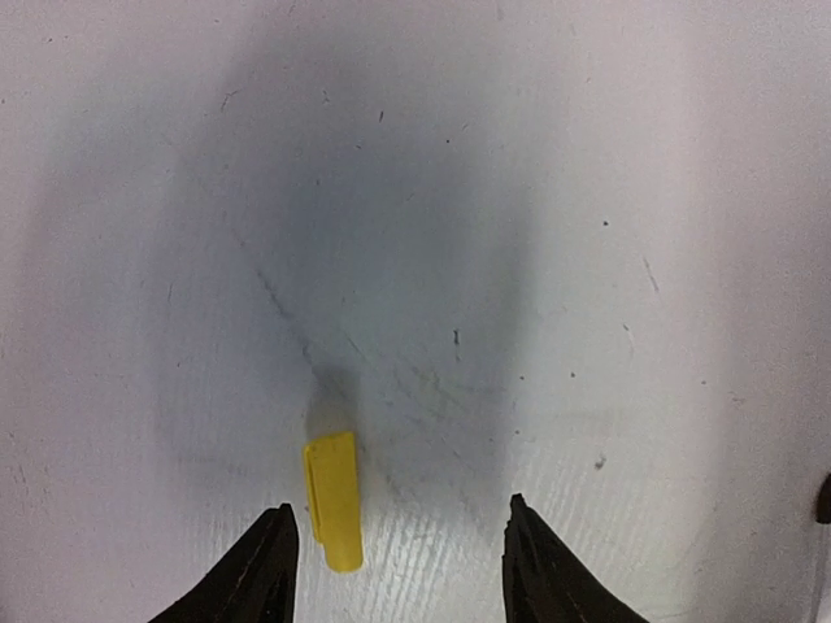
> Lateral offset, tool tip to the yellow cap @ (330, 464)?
left by 21 millimetres
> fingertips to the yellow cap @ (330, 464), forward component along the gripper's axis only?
23 millimetres
